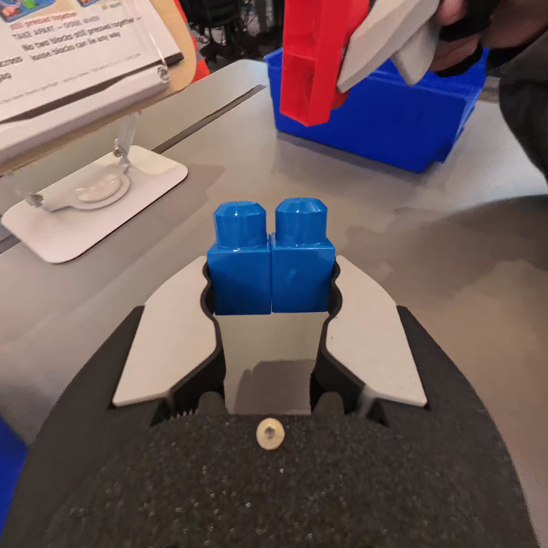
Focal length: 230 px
nearer item, the spot at (186, 240) vs the spot at (334, 375):
The spot at (334, 375)
the spot at (216, 18) range from camera:
2.157 meters
real distance the spot at (424, 181) to the spot at (173, 383):
0.405 meters
the spot at (424, 181) depth (from camera):
0.337 meters
nearer item, the spot at (128, 301) vs the spot at (369, 463):
The spot at (369, 463)
measured distance the spot at (334, 375) to the spot at (128, 301):
0.249 meters
est. distance the spot at (216, 18) to the spot at (186, 240):
3.030 meters
